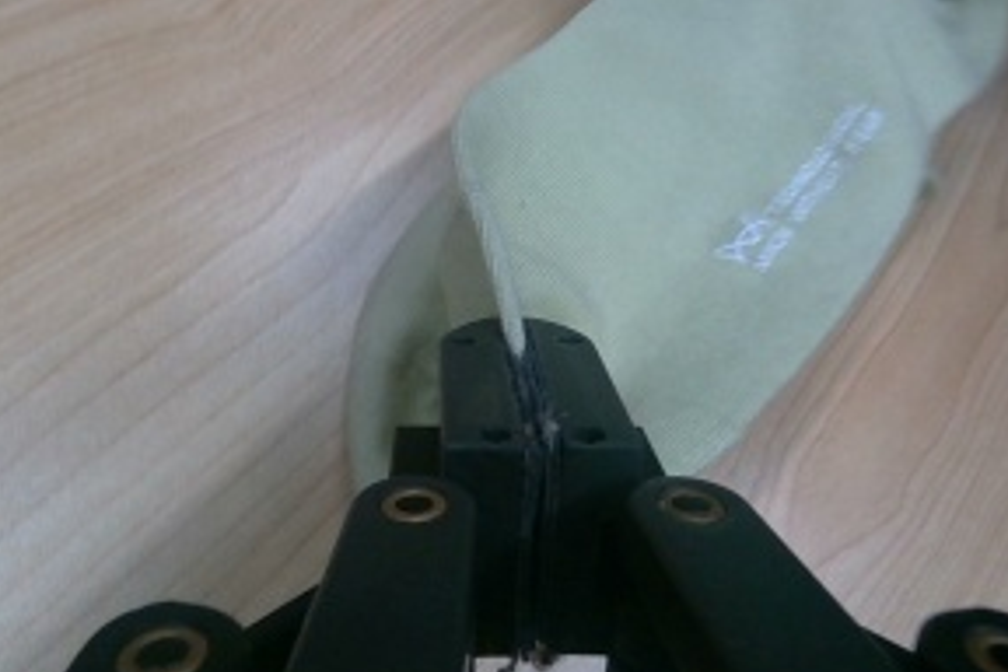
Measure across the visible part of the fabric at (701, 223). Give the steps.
Physical size ≈ 9.0 cm
Opposite edges: (478, 94), (845, 306)
Size in the image = √((845 − 478)² + (306 − 94)²) = 424 px
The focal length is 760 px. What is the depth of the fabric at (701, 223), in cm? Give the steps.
Depth = focal length × physical size / size in the image = 760 × 9.0 / 424 = 16.1 cm
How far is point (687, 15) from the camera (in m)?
0.172
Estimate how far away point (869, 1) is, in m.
0.183
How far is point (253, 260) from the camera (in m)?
0.155
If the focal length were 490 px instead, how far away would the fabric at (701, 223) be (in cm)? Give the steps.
Depth = focal length × physical size / size in the image = 490 × 9.0 / 424 = 10.4 cm
